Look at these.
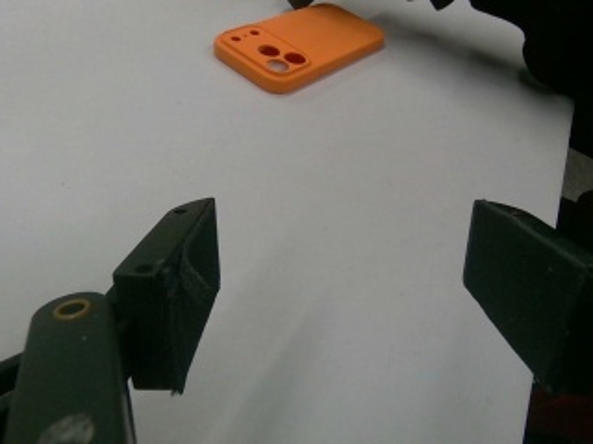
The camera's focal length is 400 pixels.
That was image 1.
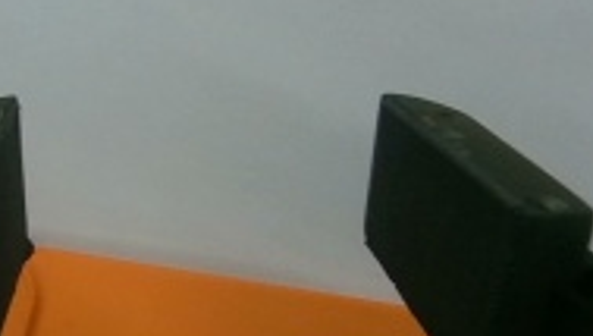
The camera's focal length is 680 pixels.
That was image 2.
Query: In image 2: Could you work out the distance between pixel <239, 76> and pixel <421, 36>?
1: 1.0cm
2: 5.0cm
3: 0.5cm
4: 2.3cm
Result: 2
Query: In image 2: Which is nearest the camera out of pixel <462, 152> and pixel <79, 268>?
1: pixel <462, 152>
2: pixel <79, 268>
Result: 1
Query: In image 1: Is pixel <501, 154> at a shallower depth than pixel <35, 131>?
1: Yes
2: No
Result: 2
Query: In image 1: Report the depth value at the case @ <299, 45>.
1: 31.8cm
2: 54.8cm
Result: 1
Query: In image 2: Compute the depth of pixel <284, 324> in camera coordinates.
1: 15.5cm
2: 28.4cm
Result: 1
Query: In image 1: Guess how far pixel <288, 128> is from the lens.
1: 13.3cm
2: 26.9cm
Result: 2
